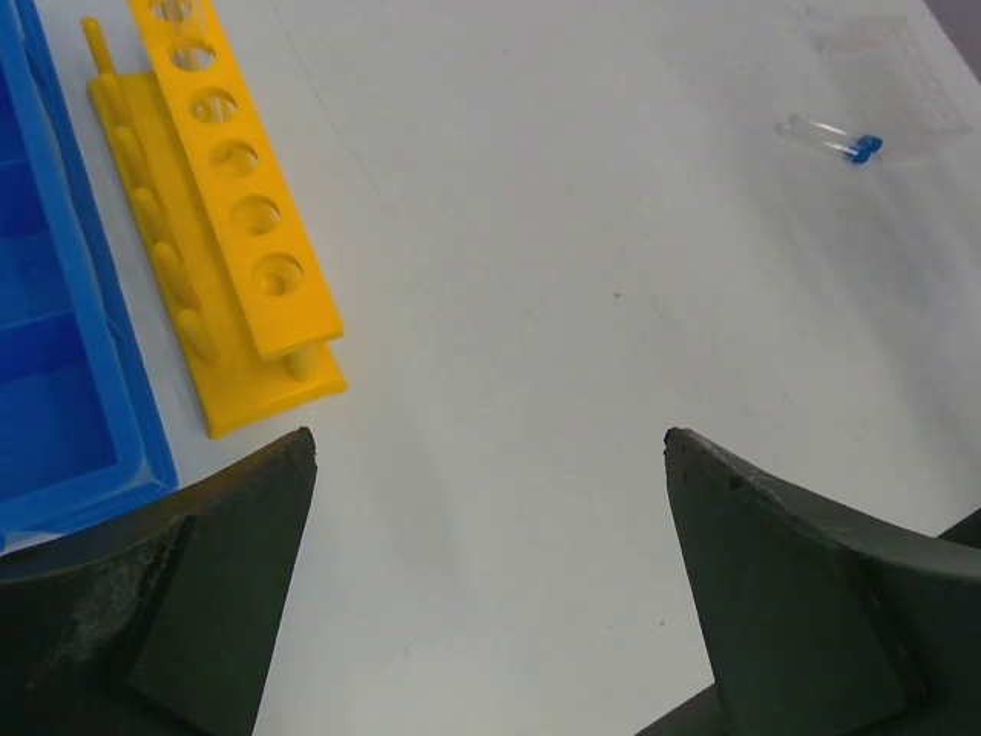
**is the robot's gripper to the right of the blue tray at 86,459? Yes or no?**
yes

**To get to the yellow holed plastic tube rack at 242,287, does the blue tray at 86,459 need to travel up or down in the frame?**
up

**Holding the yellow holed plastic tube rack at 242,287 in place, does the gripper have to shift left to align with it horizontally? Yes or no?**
yes

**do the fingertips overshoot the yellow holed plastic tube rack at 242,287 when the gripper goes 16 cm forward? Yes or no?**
yes

